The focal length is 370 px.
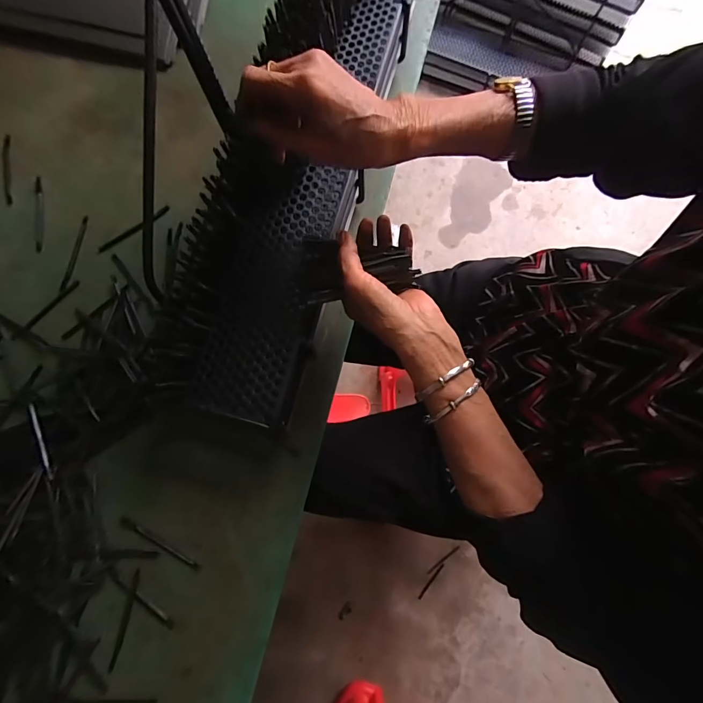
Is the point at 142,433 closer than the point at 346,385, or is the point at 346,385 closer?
the point at 142,433

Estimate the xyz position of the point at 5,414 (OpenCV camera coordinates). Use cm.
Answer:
(-42.0, 7.6, 44.5)

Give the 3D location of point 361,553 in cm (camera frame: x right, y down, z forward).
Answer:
(2.8, 53.8, 97.9)

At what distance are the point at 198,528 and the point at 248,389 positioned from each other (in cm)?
18.7

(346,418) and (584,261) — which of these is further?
(346,418)

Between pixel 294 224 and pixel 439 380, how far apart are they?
0.757 ft

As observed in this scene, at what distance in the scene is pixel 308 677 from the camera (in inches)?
35.88

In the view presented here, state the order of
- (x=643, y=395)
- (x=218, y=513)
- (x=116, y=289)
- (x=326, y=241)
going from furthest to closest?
(x=116, y=289), (x=218, y=513), (x=326, y=241), (x=643, y=395)

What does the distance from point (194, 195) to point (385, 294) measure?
33.8 centimetres

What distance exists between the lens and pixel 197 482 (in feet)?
1.418

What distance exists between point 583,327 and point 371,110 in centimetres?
24.3

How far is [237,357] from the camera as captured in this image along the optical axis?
1.238 ft

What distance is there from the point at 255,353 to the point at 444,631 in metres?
0.962

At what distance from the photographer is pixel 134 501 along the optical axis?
42.9 cm

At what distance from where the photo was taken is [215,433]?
0.438 m

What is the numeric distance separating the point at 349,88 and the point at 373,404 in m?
0.843

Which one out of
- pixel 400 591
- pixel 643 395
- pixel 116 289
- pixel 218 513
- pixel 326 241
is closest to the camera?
pixel 643 395

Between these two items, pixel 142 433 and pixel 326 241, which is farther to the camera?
pixel 142 433

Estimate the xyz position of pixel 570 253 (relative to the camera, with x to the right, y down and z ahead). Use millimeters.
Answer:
(259, -116, 434)

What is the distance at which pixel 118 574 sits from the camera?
0.411 m

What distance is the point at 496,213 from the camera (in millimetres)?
1097

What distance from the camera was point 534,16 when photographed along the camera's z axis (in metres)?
1.125

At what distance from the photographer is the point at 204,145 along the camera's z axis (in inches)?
19.39
